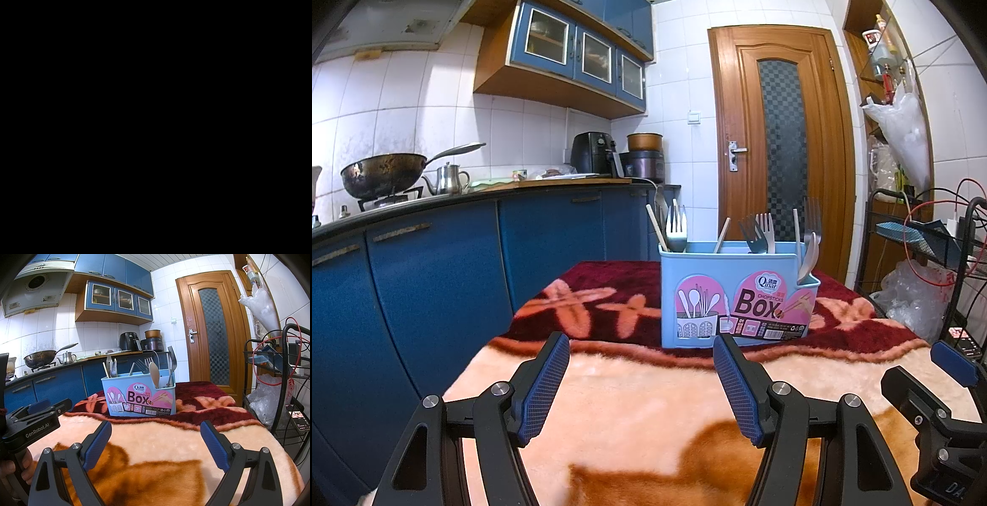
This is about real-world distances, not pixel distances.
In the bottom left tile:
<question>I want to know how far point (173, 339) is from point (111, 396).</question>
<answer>151.5 cm</answer>
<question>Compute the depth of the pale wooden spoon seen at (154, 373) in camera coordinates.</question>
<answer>24.8 cm</answer>
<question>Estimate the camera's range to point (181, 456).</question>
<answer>15.3 cm</answer>
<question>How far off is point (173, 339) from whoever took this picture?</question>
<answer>157.8 cm</answer>
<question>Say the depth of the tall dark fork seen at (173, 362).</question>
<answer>29.4 cm</answer>
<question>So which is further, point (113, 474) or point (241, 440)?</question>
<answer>point (241, 440)</answer>
